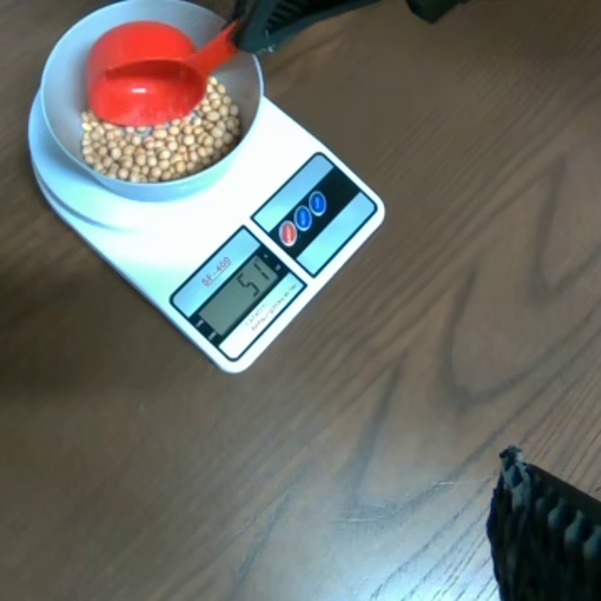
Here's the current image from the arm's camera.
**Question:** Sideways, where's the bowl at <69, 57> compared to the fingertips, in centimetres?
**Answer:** 9.8 cm to the left

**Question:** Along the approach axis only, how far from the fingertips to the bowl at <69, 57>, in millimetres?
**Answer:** 265 mm

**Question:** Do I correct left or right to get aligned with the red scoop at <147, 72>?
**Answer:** Left

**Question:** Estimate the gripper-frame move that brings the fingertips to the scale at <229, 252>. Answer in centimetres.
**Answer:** 0.8 cm to the left, 4.9 cm down, 24.5 cm forward

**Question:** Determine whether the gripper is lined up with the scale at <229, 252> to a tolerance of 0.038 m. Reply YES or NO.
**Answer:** NO

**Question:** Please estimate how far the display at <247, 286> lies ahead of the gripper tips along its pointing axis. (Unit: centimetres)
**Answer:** 23.4 cm

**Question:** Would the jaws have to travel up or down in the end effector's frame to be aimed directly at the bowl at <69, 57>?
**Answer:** Up

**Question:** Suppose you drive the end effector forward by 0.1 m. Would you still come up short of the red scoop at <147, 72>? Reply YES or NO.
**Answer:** YES

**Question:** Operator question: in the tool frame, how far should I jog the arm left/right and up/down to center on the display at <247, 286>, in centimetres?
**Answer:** 0.4 cm to the right, 6.7 cm down

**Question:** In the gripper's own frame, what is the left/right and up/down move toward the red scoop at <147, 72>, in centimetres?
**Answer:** 5.0 cm to the left, 5.5 cm up

